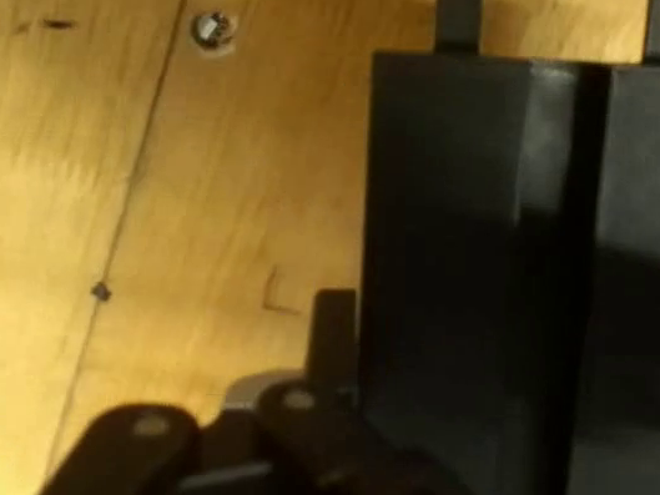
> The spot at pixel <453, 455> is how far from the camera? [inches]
6.1
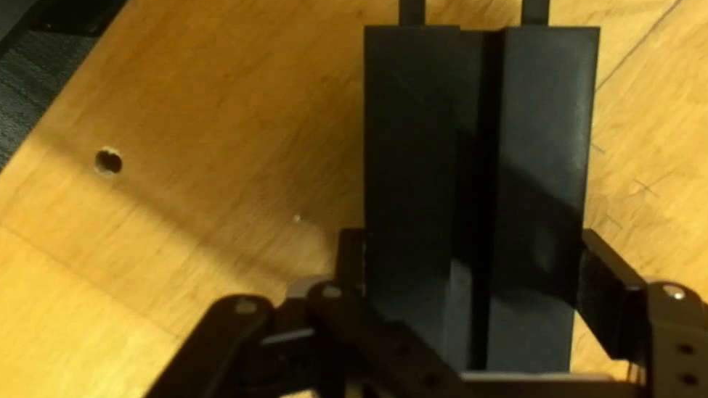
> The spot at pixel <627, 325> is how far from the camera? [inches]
5.0
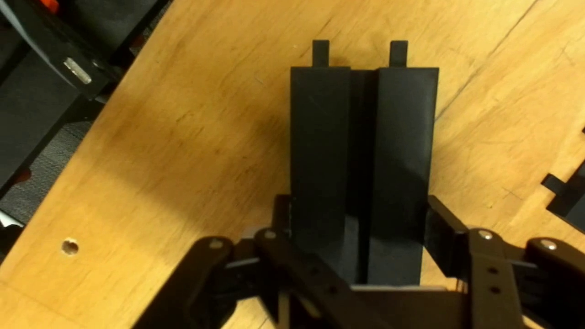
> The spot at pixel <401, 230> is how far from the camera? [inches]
6.2
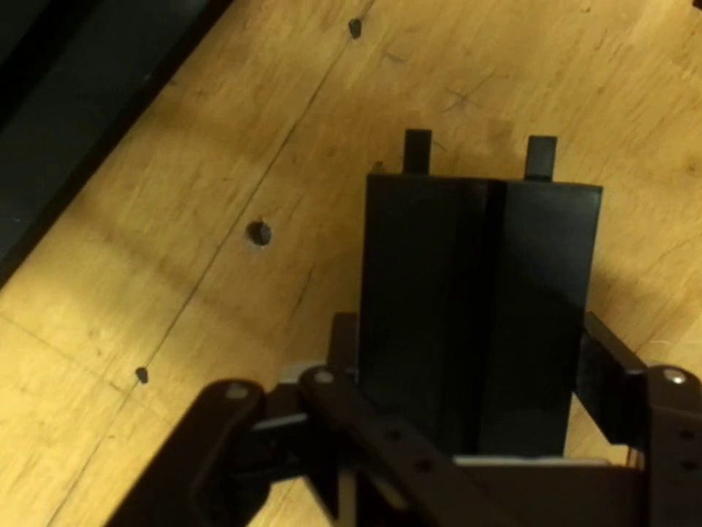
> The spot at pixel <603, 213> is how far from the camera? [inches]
7.2
